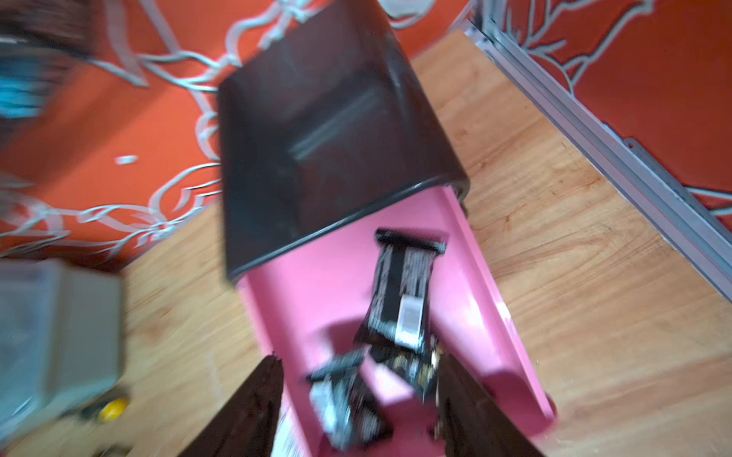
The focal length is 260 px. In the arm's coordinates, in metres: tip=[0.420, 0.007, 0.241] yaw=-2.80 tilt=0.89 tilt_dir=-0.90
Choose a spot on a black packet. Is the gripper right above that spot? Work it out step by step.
Black packet: pixel (395, 324)
Where the gripper would land: (409, 351)
Error right in the image ≈ -0.007 m
Error up in the image ≈ 0.015 m
Image right, in the arm's axes = (cos(yaw), sin(yaw)) = (cos(-2.80), sin(-2.80)) = (-0.942, -0.335)
Image up, in the arm's axes = (-sin(yaw), cos(yaw)) = (0.335, -0.942)
Move = error right · image right + error up · image up = -0.007 · (-0.942, -0.335) + 0.015 · (0.335, -0.942) = (0.012, -0.012) m
Target = tip + move = (0.420, 0.007) + (0.012, -0.012) = (0.432, -0.005) m
Length of the move = √(0.012² + (-0.012)²) = 0.017 m
Lined up (within 0.02 m)? 0.017 < 0.02, so yes
